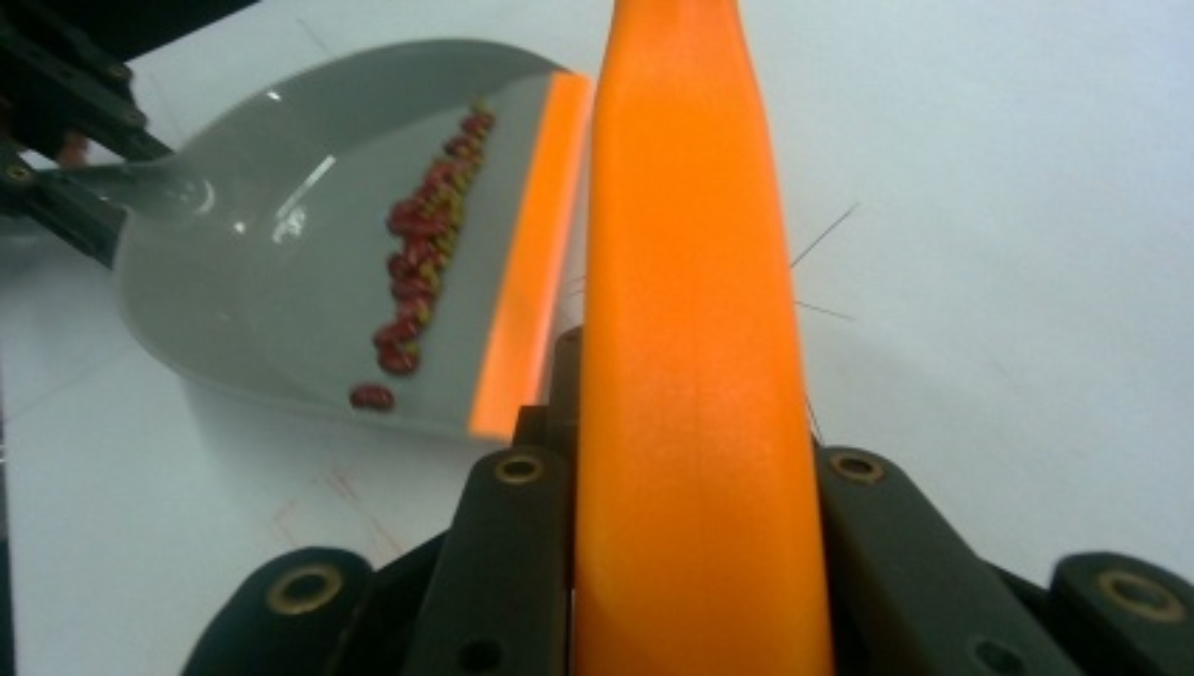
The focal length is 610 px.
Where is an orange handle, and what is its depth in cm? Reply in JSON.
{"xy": [699, 525], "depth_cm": 6.5}
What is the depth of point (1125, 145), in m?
0.217
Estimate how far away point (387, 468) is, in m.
0.199
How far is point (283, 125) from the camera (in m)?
0.265
